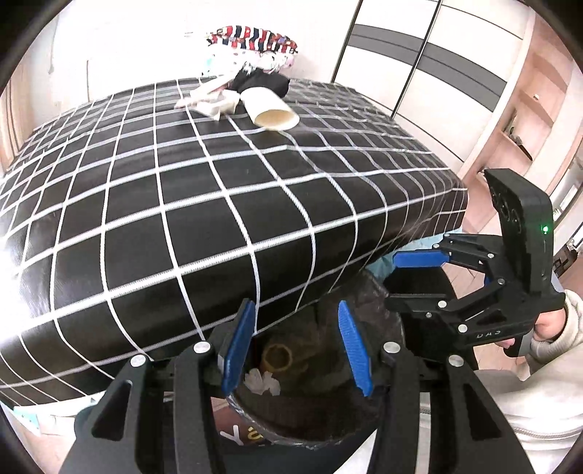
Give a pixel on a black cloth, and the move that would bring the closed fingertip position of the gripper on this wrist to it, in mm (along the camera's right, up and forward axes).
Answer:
(261, 82), offset (-57, 294, 143)

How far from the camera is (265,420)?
0.185 metres

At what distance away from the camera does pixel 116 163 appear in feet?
0.491

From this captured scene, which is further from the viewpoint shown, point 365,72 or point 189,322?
point 365,72

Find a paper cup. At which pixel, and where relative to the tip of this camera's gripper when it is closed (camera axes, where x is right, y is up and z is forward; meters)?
[271,109], offset (-0.030, 0.197, 0.091)

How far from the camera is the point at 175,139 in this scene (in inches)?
7.51

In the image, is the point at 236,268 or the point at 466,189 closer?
the point at 236,268

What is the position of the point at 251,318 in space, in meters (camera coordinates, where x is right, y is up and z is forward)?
(-0.023, -0.035, 0.109)

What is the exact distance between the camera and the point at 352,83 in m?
1.757

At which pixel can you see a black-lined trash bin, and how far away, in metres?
[386, 317], 0.281 metres

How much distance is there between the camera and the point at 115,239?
111 millimetres

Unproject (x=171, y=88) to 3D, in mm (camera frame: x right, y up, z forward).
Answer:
(-246, 314, 296)

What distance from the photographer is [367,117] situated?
394 millimetres

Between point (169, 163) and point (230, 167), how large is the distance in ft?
0.189

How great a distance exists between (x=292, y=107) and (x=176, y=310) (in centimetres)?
34.3

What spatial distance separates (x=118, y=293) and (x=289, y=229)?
4.76 inches

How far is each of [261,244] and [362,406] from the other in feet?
0.772

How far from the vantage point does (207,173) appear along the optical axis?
0.168m

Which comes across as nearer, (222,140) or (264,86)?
(222,140)

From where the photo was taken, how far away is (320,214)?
174mm

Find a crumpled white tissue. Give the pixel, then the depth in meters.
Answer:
(262,381), 0.275 meters
